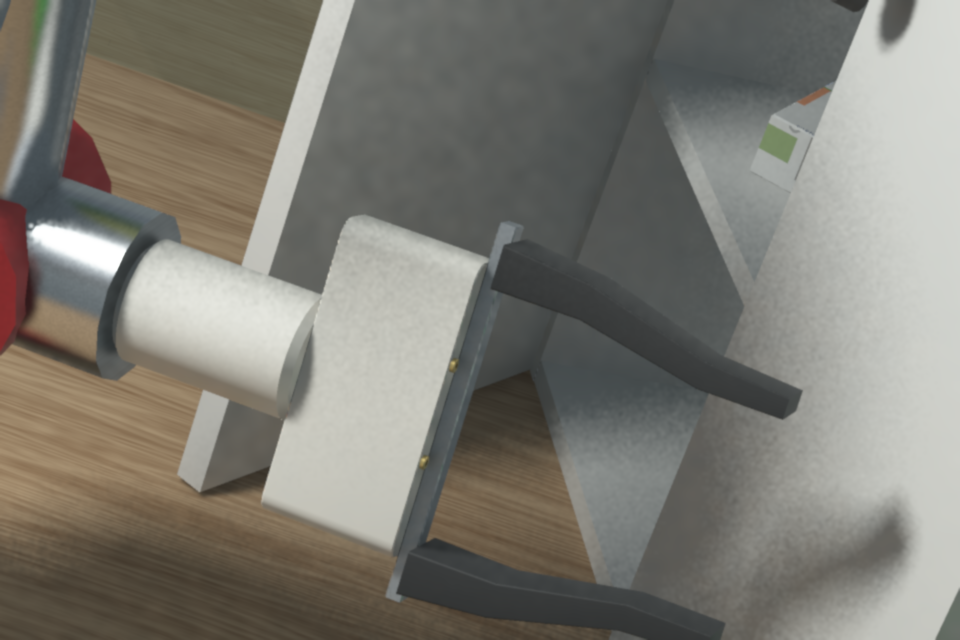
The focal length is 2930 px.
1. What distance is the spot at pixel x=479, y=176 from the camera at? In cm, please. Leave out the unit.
128
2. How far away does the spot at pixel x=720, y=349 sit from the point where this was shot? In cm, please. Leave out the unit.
143
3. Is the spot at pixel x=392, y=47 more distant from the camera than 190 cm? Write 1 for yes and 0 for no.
0
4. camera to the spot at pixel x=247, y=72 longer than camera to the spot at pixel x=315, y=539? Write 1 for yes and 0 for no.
1
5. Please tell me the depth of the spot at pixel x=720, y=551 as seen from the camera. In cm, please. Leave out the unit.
111
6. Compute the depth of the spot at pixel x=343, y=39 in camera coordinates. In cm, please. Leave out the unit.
114
